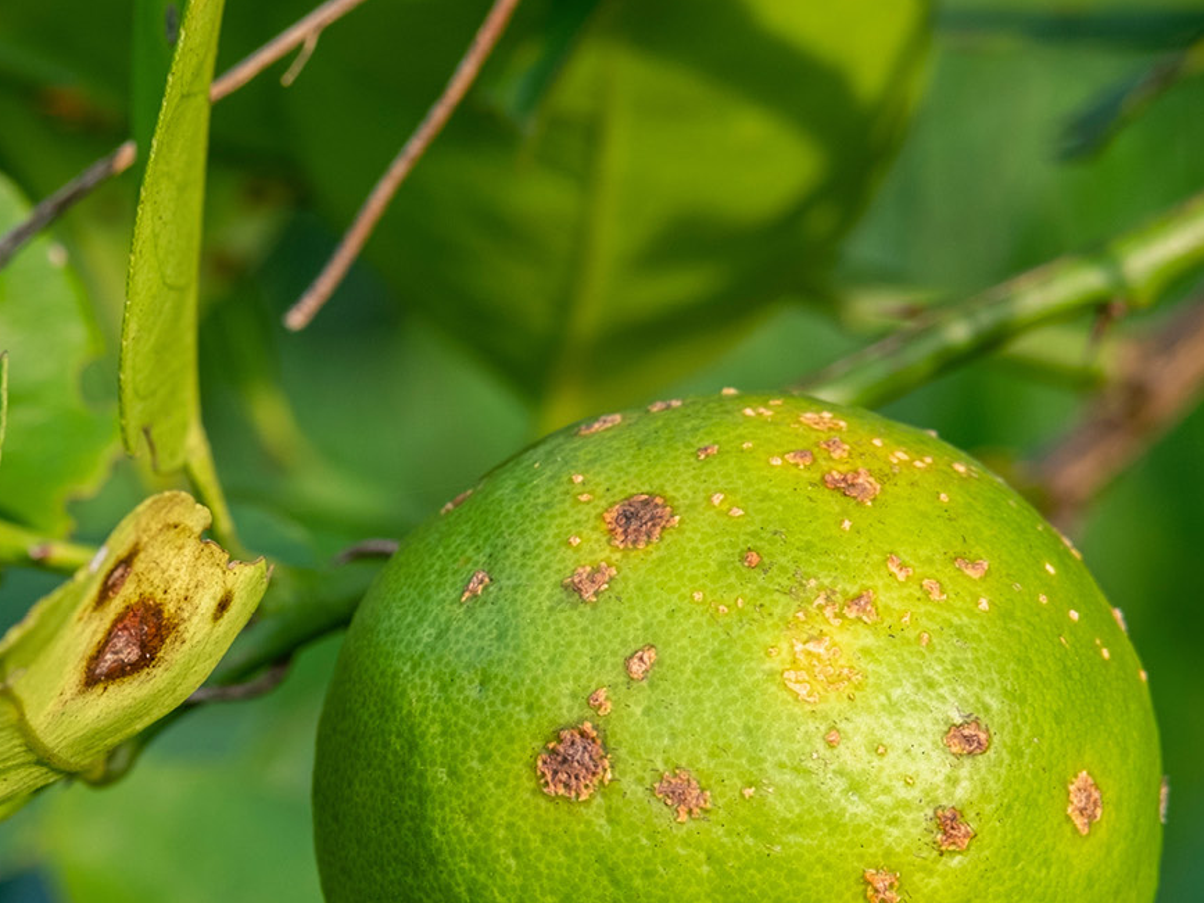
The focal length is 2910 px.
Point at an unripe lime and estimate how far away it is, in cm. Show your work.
Location: (738, 803)
Endpoints: (314, 803), (1161, 795)
Span in the image = √((1161 - 314)² + (803 - 795)²) = 847 px
Actual span ≈ 4.4 cm
Depth = focal length · actual span / span in the image = 2910 · 4.4 / 847 = 15.1 cm
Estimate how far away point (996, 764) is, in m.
0.150
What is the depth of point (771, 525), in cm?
15.2
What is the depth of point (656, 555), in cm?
15.2
